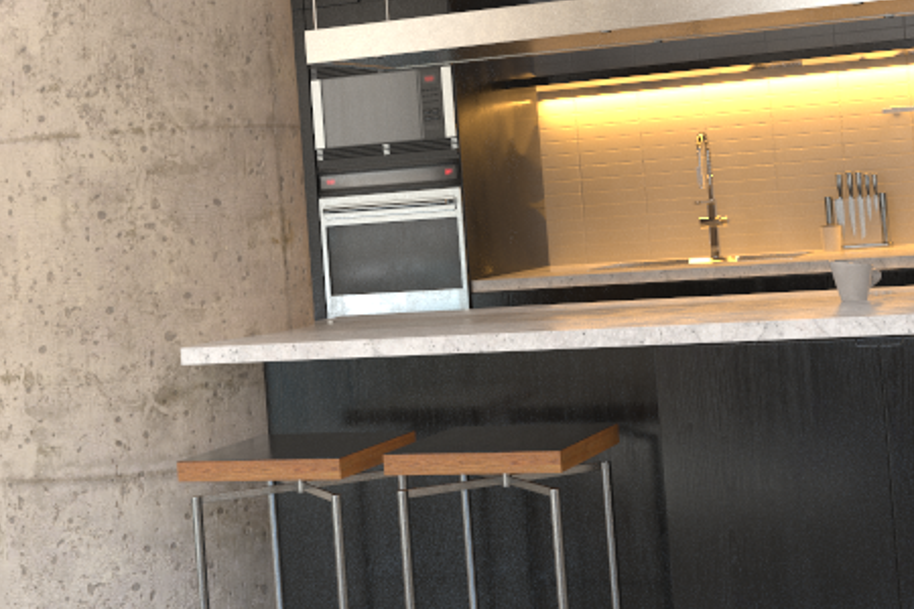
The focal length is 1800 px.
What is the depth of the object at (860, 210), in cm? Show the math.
Edge pixels: (856, 171), (856, 246)
Real size ~ 32.4 cm
Size in pixels = 246 - 171 = 75 px
Distance = focal length * real size / size in pixels = 1800 * 32.4 / 75 = 777.6 cm
